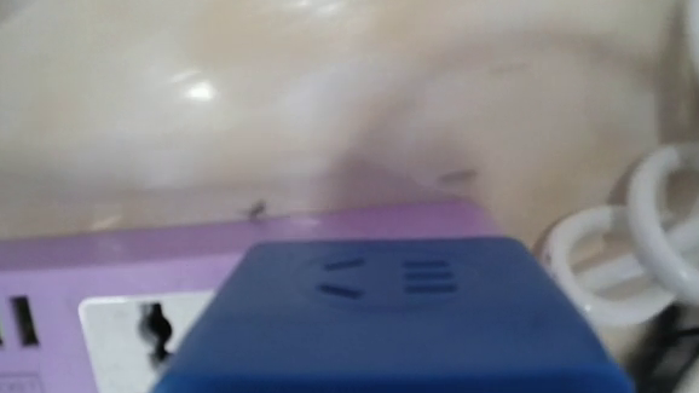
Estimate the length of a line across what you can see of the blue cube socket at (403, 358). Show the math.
Actual span ≈ 5.0 cm
Edges: (173, 358), (610, 358)
Span in pixels = 610 - 173 = 437 px
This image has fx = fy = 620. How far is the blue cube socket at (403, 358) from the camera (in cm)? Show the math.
Depth = focal length * actual span / span in pixels = 620 * 5.0 / 437 = 7.1 cm
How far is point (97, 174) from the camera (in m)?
0.153
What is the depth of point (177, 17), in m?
0.147
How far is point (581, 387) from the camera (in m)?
0.065
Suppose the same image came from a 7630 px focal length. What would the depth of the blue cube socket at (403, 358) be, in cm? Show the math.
Depth = focal length * actual span / span in pixels = 7630 * 5.0 / 437 = 87.3 cm
